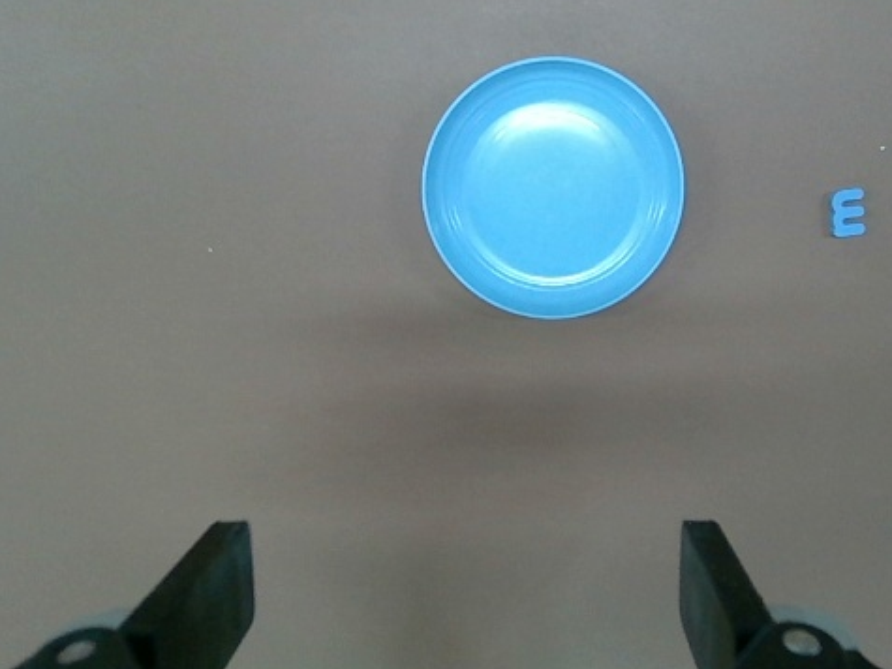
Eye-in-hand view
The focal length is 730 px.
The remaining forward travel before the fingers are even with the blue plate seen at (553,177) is 411 millimeters.
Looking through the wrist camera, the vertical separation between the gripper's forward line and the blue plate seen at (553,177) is 92 millimeters up.
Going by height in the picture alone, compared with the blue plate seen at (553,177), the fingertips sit lower.
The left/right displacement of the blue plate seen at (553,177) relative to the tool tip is 39 millimeters to the right.
